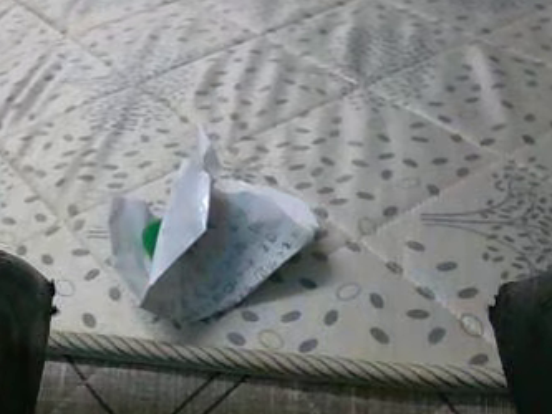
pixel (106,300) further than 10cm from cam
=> yes
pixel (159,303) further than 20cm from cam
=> yes
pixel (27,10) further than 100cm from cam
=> no
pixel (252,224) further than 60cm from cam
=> no
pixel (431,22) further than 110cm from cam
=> no
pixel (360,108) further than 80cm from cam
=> no
